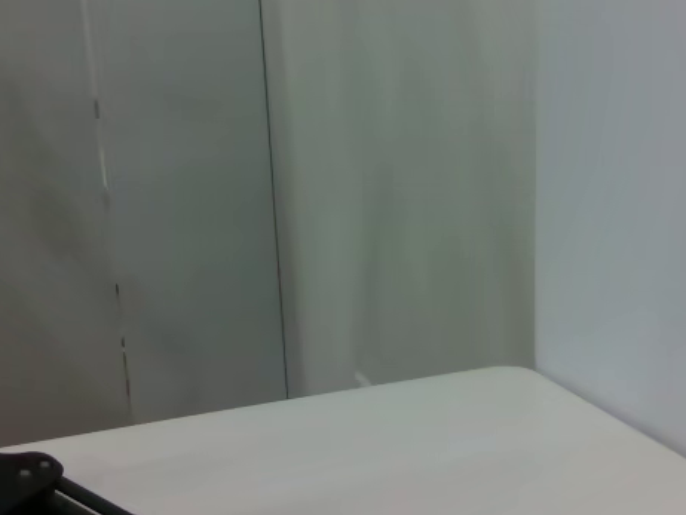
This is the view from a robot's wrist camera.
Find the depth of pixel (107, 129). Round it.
206 centimetres
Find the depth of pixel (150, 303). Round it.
215 centimetres
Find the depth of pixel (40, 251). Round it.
207 centimetres
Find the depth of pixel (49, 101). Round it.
202 centimetres
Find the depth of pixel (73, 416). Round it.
215 centimetres
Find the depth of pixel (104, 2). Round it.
201 centimetres
